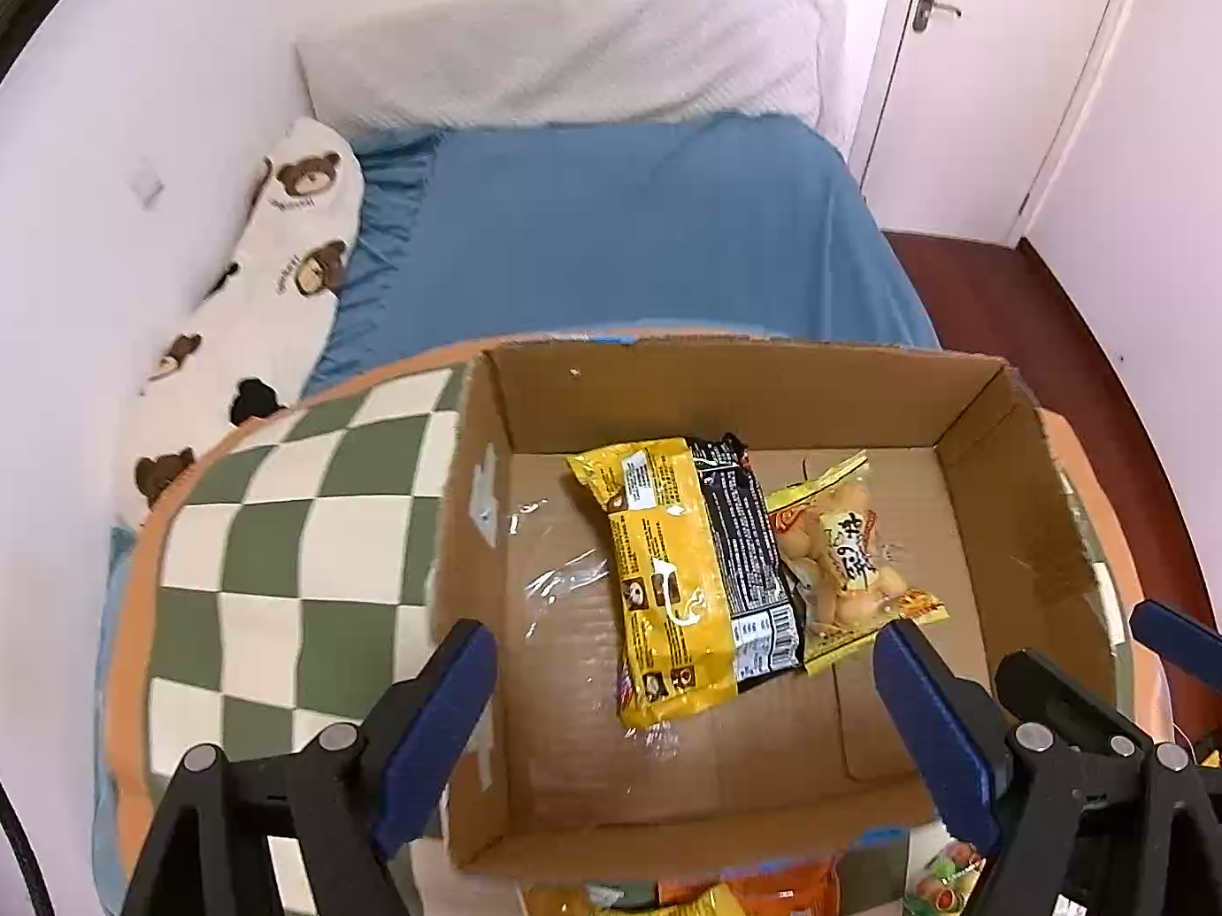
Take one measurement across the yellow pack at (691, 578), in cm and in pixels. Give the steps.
Real size ~ 15.3 cm
Opposite edges: (663, 440), (717, 703)
Size in the image = sqrt((717 - 663)**2 + (703 - 440)**2) = 268 px
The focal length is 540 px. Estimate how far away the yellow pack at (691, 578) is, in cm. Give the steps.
Depth = focal length * real size / size in the image = 540 * 15.3 / 268 = 30.8 cm
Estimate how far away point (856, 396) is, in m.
0.323
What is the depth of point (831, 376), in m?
0.304
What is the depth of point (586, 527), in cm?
32.6
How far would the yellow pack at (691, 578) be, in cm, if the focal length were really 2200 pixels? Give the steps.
Depth = focal length * real size / size in the image = 2200 * 15.3 / 268 = 125.6 cm
